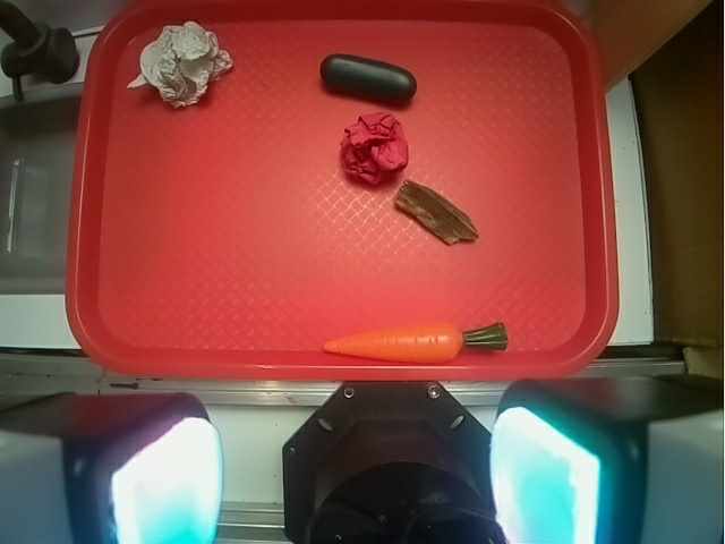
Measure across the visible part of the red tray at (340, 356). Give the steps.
Real span ≈ 41.6 cm
Edges: (74, 190), (611, 190)
Span in the image = 611 - 74 = 537 px
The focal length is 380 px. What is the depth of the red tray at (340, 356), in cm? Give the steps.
Distance from the camera = focal length · real span / span in the image = 380 · 41.6 / 537 = 29.4 cm
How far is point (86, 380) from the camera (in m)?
0.29
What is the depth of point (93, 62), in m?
0.29
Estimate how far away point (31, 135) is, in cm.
31.2
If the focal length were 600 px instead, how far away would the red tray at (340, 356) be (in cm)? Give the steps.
Distance from the camera = focal length · real span / span in the image = 600 · 41.6 / 537 = 46.5 cm
